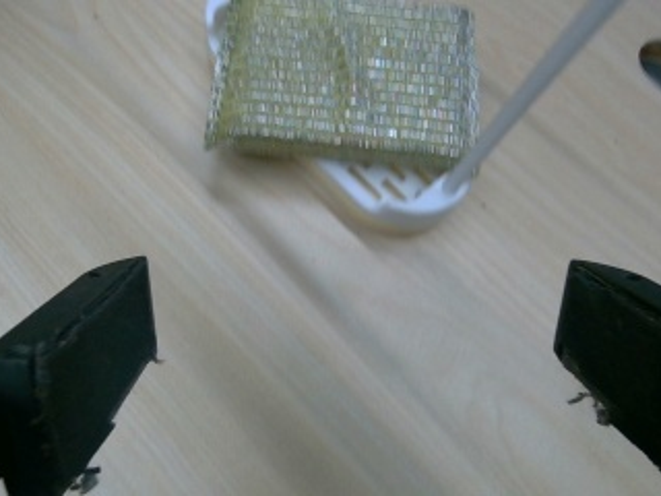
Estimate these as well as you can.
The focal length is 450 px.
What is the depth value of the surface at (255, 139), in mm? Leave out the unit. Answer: 202
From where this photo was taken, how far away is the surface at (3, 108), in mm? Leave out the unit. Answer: 217
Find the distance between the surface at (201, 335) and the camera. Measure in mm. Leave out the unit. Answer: 193
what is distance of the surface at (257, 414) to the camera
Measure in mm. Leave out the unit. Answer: 185
